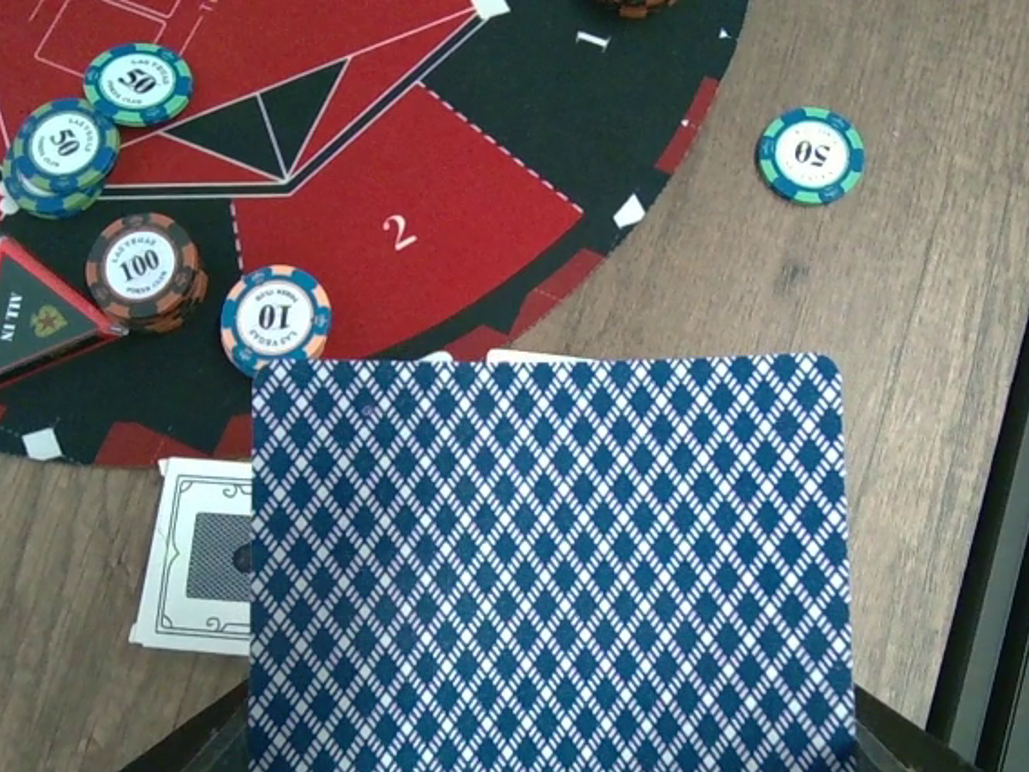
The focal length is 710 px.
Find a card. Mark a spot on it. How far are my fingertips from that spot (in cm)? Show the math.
Where the fingertips would meet: pixel (546, 700), depth: about 9.5 cm
Card: pixel (194, 602), depth: about 23.7 cm
Ahead = object depth - fingertip depth = 23.7 - 9.5 = 14.2 cm
Right of the fingertips: about -11.7 cm
Down from the fingertips: about 1.9 cm
Distance = sqrt(ahead^2 + right^2 + down^2) = sqrt(14.2^2 + (-11.7)^2 + 1.9^2) = 18.5 cm
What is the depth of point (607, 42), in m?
0.283
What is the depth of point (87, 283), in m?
0.253
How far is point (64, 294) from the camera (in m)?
0.268
